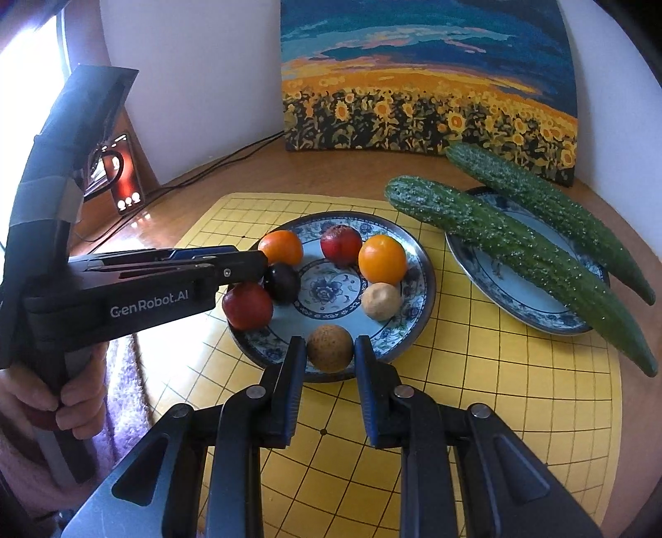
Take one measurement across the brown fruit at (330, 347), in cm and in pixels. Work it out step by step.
True span ≈ 2.4 cm
Opposite edges: (330, 324), (330, 373)
Span in pixels = 373 - 324 = 49 px
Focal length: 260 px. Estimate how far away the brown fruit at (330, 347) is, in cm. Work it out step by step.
Depth = focal length · true span / span in pixels = 260 · 2.4 / 49 = 12.7 cm
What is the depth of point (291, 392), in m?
0.08
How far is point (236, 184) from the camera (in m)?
0.34
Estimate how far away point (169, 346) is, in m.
0.17
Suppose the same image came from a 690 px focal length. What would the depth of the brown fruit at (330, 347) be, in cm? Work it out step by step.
Depth = focal length · true span / span in pixels = 690 · 2.4 / 49 = 33.8 cm
